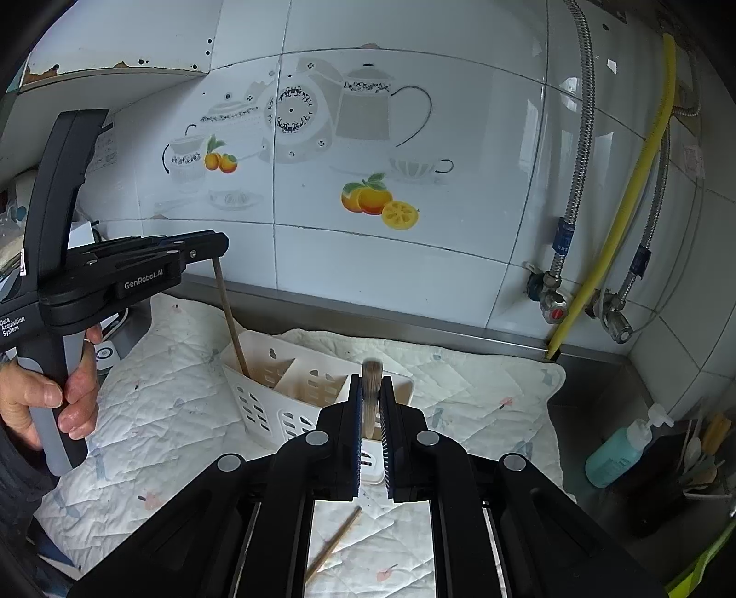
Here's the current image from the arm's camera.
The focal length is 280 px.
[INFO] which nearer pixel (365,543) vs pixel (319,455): Pixel (319,455).
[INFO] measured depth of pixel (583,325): 35.7 cm.
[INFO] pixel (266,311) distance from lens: 43.4 cm.
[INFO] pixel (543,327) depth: 38.1 cm.
